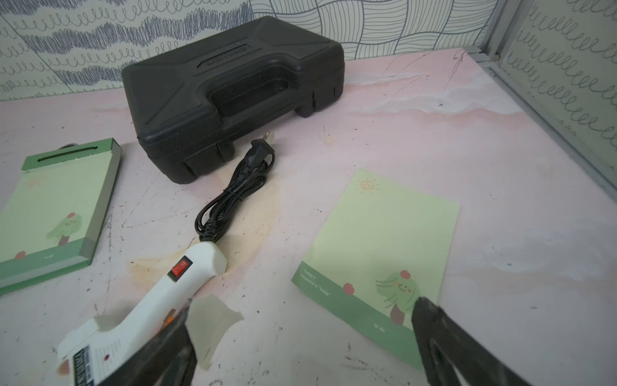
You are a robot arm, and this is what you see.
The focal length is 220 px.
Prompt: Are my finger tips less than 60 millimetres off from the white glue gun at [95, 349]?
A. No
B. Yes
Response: A. No

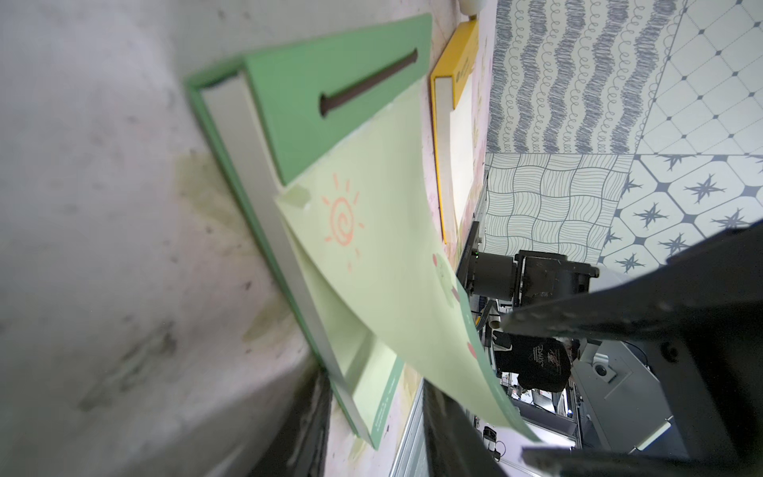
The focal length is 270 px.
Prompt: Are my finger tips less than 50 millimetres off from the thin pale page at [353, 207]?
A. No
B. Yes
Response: A. No

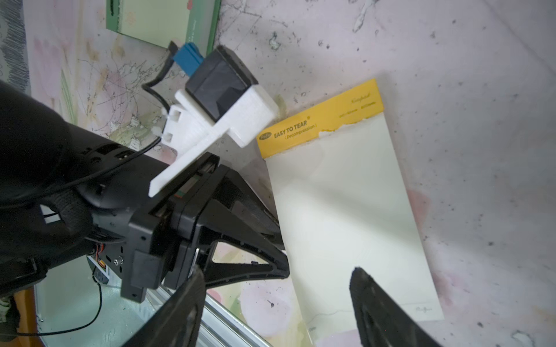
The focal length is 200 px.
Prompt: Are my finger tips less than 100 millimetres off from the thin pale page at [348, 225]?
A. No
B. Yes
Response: B. Yes

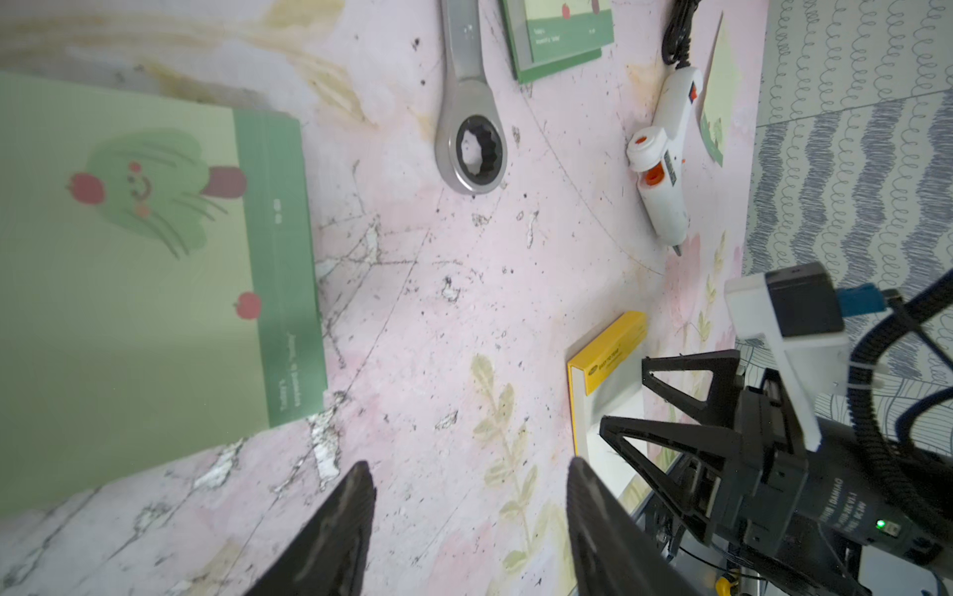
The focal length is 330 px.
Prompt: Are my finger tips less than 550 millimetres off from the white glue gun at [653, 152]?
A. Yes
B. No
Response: A. Yes

